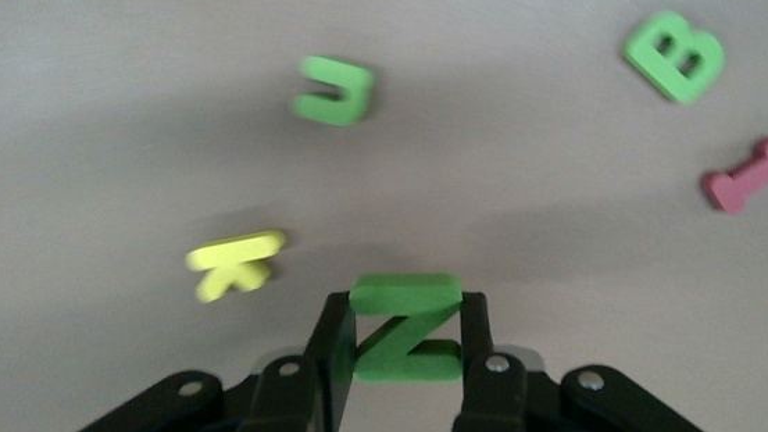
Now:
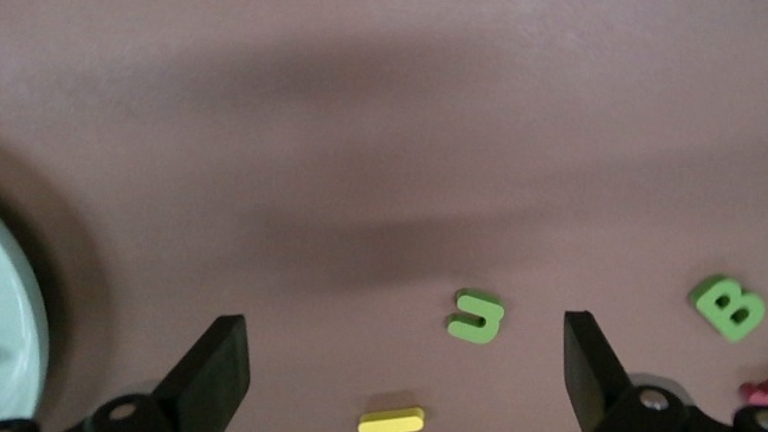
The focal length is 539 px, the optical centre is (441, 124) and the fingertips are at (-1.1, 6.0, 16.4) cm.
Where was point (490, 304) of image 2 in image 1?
[354, 69]
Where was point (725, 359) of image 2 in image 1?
[678, 134]
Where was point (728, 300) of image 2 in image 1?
[673, 43]
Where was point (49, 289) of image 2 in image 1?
out of view
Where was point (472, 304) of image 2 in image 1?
[327, 70]
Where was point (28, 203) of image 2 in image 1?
out of view
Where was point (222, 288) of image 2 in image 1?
out of view
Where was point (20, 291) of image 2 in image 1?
out of view
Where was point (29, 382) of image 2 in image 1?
out of view
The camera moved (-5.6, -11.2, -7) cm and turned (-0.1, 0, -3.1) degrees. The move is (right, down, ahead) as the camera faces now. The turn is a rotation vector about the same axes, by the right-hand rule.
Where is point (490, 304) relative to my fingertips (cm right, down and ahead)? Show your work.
Match in image 1: (354, 69)
Lens distortion: small
Corrected for the turn = (354, 69) rotated by (0.1, 0, 3.1) degrees = (357, 63)
Disparity in y = 63 - 304 = -241 px
Pixels from centre = 63 - 124 = -61 px
Depth = (focal length * move down - pixels from centre * move ahead) / disparity = (539 * (-11.2) - (-61) * (-7)) / (-241) = (-6036.8 - 427) / (-241) = -6463.8 / (-241) = 26.8 cm
Right of the camera = (x - centre x) * depth / focal length = (490 - 441) * 26.8 / 539 = 2.4 cm
Down from the camera = (y - centre y) * depth / focal length = (304 - 124) * 26.8 / 539 = 8.9 cm
From the fingertips = (right, down, depth) - fingertips = (2.4, 8.9, 26.8) - (-1.1, 6.0, 16.4) = (3.5, 2.9, 10.4) cm
Between the fingers? no
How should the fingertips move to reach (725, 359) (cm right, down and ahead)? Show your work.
Match in image 1: (678, 134)
Lens distortion: small
Corrected for the turn = (678, 134) rotated by (0.1, 0, 3.1) degrees = (677, 146)
Disparity in y = 146 - 359 = -213 px
Pixels from centre = 146 - 124 = 22 px
Depth = (focal length * move down - pixels from centre * move ahead) / disparity = (539 * (-11.2) - 22 * (-7)) / (-213) = (-6036.8 - (-154)) / (-213) = -5882.8 / (-213) = 27.6 cm
Right of the camera ~ 14.7 cm
Down from the camera ~ 12.2 cm
From the fingertips = (right, down, depth) - fingertips = (14.7, 12.2, 27.6) - (-1.1, 6.0, 16.4) = (15.8, 6.2, 11.2) cm
Between the fingers? no
